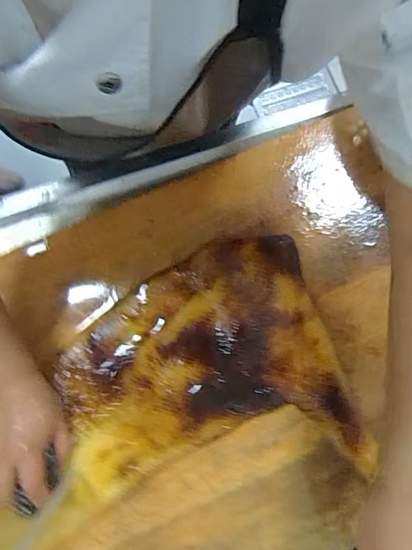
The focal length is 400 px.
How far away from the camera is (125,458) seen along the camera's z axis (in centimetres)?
42.4

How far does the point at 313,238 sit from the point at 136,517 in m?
0.366

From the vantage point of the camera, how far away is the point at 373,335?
45.7 cm

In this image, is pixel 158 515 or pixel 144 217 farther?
pixel 144 217

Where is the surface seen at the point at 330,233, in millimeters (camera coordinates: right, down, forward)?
(151, -51, 483)

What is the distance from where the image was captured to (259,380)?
17.20 inches

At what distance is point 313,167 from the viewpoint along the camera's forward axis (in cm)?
49.6

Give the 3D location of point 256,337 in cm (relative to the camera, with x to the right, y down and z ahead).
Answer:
(5.7, 7.0, 44.3)

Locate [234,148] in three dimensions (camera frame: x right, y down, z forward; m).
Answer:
(0.037, -0.161, 0.512)

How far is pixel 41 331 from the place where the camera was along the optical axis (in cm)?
45.8

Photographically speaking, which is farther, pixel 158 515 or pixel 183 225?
pixel 183 225

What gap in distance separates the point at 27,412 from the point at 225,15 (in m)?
0.374

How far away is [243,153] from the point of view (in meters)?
0.509

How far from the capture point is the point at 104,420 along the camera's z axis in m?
0.430

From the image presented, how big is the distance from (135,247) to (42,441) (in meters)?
0.227

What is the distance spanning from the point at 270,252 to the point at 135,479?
28.5 cm

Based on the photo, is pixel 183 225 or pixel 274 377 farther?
pixel 183 225

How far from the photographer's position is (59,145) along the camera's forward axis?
32.0 cm

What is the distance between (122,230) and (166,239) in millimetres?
54

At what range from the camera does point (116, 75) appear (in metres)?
0.227

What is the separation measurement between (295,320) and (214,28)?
0.309 m
